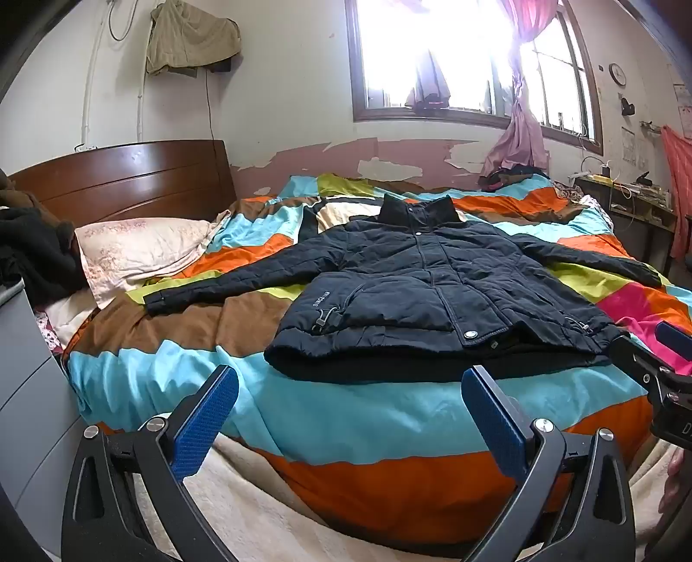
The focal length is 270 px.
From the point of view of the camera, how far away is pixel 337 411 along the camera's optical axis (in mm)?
235

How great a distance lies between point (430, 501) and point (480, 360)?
154mm

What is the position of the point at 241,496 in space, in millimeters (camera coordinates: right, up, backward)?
(-93, -180, -166)

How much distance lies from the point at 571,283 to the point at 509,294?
0.234m

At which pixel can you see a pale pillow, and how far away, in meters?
[139,251], 0.531 meters

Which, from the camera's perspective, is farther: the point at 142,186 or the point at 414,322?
the point at 142,186

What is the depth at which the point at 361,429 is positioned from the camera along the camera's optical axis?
8.72 inches

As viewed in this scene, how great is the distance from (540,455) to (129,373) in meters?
0.426

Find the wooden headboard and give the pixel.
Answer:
(126, 182)

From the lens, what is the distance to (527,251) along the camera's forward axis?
0.539 m

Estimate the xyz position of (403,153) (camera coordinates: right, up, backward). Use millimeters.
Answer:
(331, 808, -1374)

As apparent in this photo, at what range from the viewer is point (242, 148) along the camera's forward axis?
1.490 meters

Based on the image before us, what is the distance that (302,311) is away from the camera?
0.332m

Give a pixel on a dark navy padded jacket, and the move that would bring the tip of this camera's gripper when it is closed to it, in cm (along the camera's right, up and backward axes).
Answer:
(415, 285), offset (10.1, 4.2, -24.7)

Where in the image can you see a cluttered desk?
(627, 203)

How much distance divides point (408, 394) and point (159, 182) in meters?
1.337

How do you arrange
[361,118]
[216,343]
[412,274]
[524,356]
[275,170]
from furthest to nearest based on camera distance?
[275,170]
[361,118]
[412,274]
[216,343]
[524,356]

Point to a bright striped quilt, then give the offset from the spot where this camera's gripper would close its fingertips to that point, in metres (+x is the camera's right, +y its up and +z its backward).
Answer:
(143, 372), offset (-0.274, -0.075, -0.135)

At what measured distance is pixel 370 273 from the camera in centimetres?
60.0

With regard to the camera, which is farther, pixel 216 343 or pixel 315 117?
pixel 315 117

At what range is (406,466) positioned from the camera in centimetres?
20.3

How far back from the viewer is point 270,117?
1.374m
